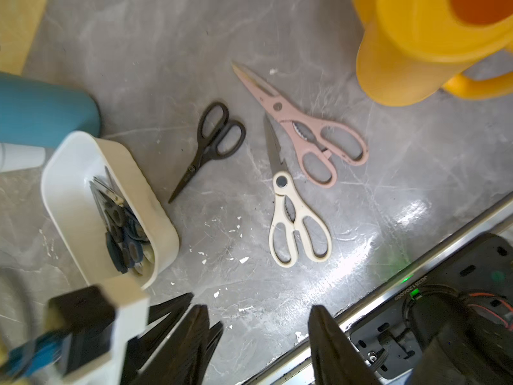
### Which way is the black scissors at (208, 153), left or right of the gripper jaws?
left

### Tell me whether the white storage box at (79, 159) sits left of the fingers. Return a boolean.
True

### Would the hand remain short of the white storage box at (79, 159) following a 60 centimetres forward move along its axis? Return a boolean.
False

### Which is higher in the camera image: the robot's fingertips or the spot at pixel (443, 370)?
The robot's fingertips

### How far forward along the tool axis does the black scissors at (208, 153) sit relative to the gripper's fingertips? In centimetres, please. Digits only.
24.9

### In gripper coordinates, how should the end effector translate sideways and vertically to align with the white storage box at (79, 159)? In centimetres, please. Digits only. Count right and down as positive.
(-30.3, 3.1)

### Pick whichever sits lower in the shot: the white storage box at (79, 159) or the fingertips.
The fingertips

